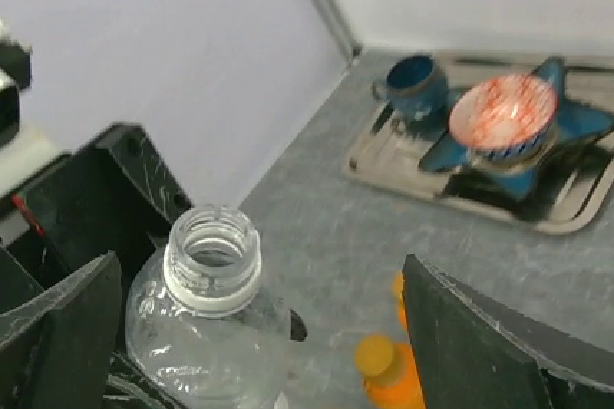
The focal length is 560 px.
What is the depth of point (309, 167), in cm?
87.5
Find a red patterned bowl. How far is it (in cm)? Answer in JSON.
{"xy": [504, 116], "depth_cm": 69.4}
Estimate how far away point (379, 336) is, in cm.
49.6
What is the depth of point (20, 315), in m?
0.10
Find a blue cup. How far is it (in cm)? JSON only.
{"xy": [413, 88], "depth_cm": 76.3}
